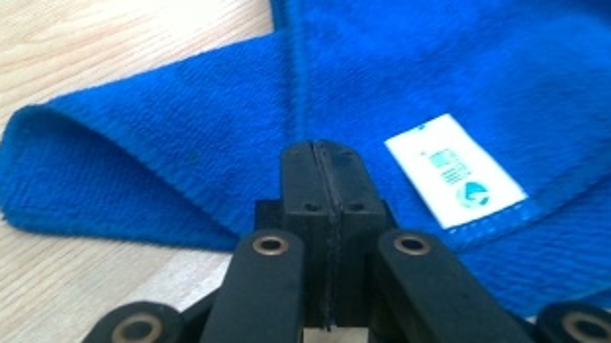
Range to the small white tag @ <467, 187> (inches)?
3.8 inches
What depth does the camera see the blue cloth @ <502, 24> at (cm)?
13.6 centimeters
